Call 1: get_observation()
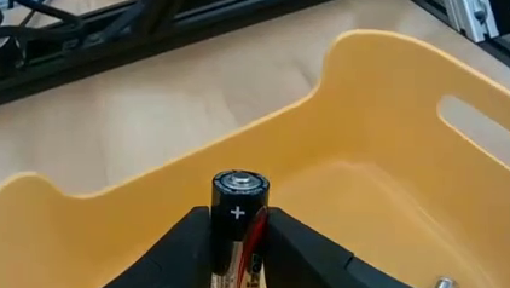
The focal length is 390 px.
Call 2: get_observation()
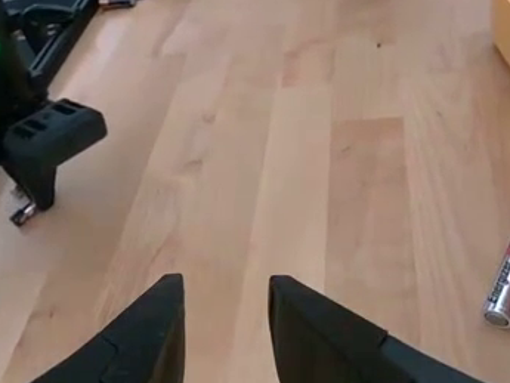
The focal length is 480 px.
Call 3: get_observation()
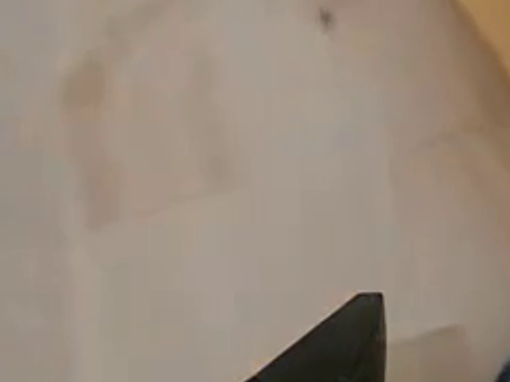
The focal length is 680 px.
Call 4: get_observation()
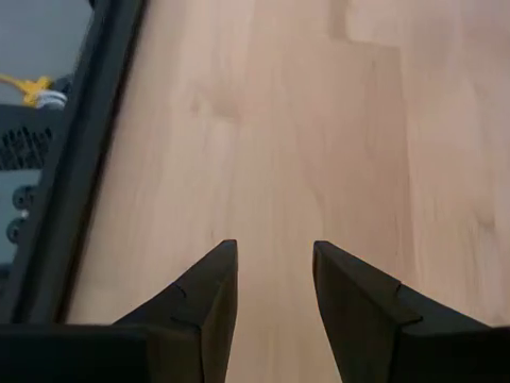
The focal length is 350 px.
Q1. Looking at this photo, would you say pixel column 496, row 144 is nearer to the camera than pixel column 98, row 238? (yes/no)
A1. no

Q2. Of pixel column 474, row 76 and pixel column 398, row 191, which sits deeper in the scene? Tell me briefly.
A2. It's pixel column 474, row 76.

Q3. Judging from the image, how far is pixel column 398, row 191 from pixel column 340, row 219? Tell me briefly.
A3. They're about 3.6 cm apart.

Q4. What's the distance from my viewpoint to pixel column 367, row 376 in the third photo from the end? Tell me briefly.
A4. About 6.4 cm.

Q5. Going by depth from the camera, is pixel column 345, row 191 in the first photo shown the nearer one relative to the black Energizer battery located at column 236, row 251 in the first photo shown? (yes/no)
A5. no

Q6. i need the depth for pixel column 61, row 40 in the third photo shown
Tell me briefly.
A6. Depth: 22.1 cm.

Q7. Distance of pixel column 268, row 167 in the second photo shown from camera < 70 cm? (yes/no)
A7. yes

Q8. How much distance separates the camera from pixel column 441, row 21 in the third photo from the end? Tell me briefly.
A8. About 41.9 cm.

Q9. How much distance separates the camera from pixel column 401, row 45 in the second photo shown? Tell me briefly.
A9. I'd say 41.0 cm.

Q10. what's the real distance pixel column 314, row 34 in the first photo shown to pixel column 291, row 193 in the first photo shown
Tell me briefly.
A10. approx 16.2 cm

